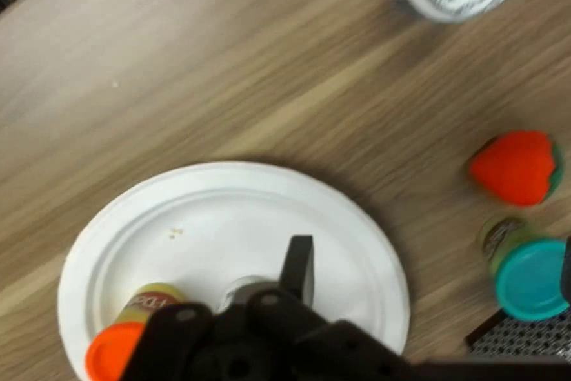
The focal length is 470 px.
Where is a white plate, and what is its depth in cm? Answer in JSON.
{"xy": [192, 232], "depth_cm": 29.8}
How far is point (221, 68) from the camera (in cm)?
26.4
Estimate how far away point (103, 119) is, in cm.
27.0
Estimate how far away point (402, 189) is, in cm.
29.8
